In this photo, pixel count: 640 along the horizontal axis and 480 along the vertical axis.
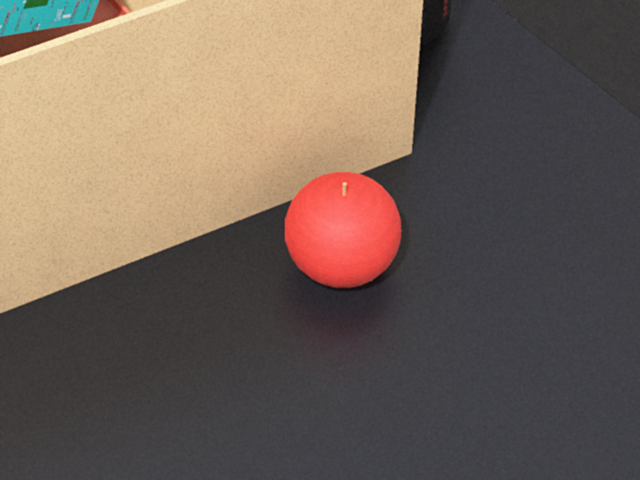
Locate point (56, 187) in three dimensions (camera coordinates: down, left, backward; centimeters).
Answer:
(-3.3, 16.6, -127.2)

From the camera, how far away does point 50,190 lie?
1.271m

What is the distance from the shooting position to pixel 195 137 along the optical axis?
130.3 cm

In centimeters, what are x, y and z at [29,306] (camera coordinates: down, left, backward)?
(4.4, 19.3, -133.7)

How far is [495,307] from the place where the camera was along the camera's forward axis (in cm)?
134.2

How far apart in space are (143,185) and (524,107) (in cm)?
30.9

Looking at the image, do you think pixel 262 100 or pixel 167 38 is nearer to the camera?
pixel 167 38

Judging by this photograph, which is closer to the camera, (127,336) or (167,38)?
(167,38)

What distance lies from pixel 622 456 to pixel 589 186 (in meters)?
0.226

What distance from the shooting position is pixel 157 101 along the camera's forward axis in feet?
4.136

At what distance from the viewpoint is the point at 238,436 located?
4.176ft

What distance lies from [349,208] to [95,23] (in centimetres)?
27.4

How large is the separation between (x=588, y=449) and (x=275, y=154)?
28.8cm

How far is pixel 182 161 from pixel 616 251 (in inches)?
11.97

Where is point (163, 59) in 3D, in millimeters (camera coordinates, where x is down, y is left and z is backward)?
(-111, 96, -1236)

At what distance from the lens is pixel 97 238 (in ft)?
4.355

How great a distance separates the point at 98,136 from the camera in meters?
1.257

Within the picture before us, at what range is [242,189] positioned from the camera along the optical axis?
1.366 meters

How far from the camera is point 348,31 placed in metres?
1.303

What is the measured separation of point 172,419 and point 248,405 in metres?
0.049

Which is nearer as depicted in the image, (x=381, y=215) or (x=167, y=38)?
(x=167, y=38)
